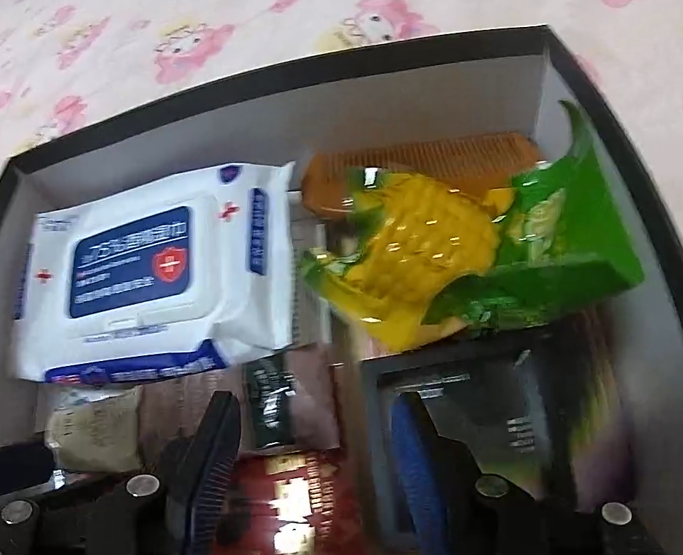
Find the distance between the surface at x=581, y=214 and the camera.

115 mm from the camera.

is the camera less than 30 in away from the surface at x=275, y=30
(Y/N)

Y

